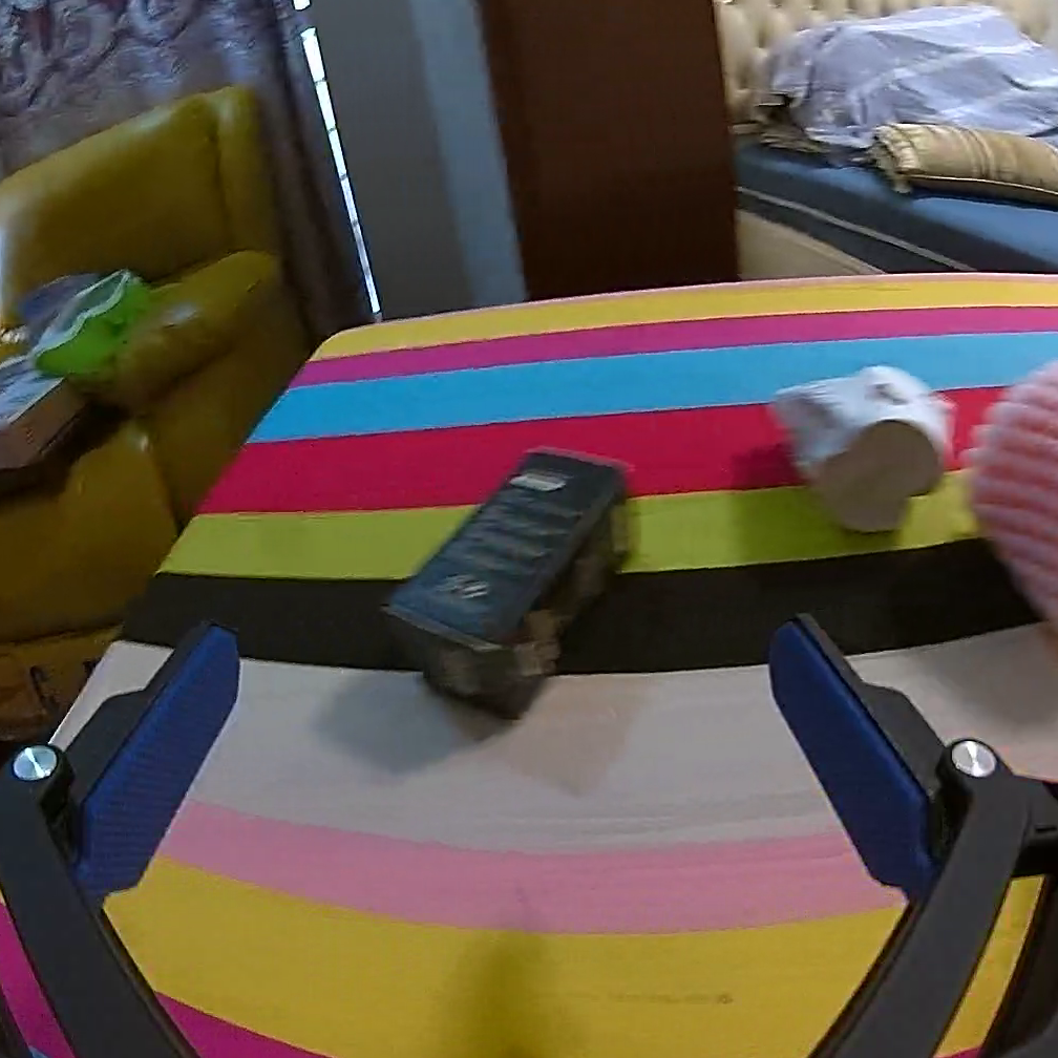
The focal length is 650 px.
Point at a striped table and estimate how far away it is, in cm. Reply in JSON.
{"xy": [610, 940], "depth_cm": 12.2}
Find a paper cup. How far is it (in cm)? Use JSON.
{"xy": [863, 449], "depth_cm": 20.3}
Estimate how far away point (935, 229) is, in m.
1.031
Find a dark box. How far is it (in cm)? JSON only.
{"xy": [507, 573], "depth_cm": 18.6}
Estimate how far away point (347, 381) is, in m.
0.420
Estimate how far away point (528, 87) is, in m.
0.622
